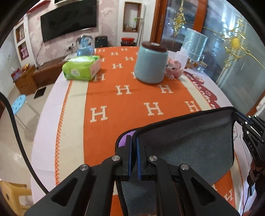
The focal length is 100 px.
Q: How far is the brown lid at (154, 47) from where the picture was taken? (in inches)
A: 10.3 inches
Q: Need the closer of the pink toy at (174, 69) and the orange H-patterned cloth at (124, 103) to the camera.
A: the orange H-patterned cloth
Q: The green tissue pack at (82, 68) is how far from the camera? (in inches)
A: 11.9 inches
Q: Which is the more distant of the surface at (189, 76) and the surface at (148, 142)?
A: the surface at (189, 76)
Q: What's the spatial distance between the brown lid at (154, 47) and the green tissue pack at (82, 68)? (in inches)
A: 9.9 inches
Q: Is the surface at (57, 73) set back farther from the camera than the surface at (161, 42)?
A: yes
